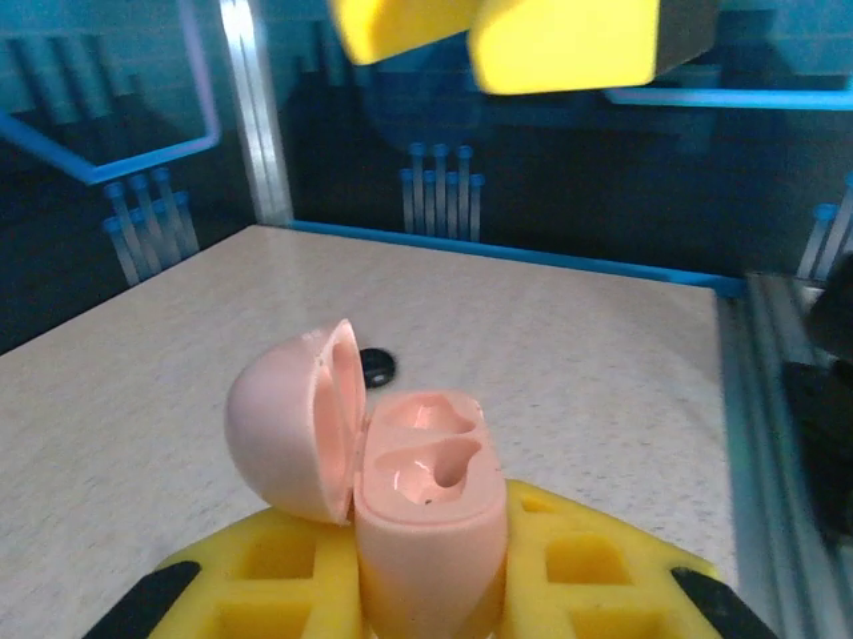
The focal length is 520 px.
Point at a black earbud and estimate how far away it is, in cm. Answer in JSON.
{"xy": [380, 364], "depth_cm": 48.2}
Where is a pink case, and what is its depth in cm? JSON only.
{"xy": [427, 511], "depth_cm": 6.0}
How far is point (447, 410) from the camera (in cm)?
9.1
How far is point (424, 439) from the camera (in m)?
0.08
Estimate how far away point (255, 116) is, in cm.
81.3
